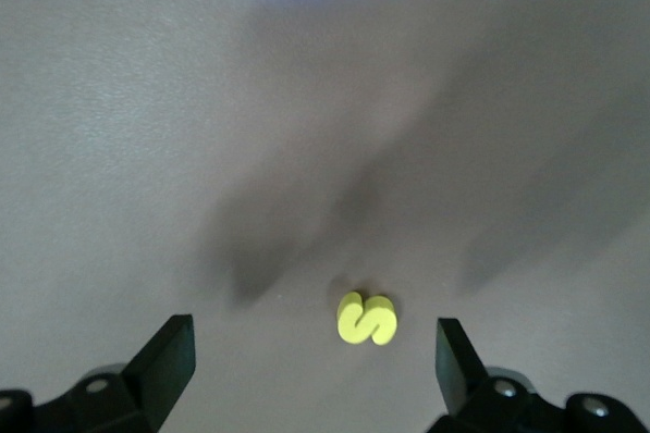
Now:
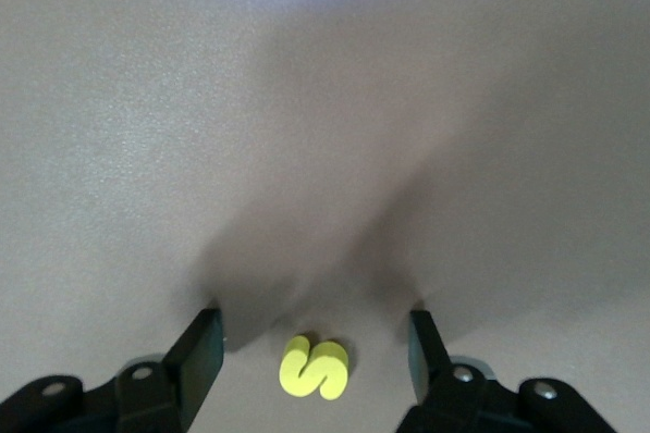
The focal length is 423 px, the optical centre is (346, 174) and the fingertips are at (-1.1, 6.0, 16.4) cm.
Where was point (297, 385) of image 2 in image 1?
[354, 334]
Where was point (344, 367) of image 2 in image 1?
[393, 315]
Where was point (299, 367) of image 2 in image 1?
[355, 318]
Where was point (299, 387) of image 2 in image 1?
[356, 336]
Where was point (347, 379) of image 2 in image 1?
[396, 325]
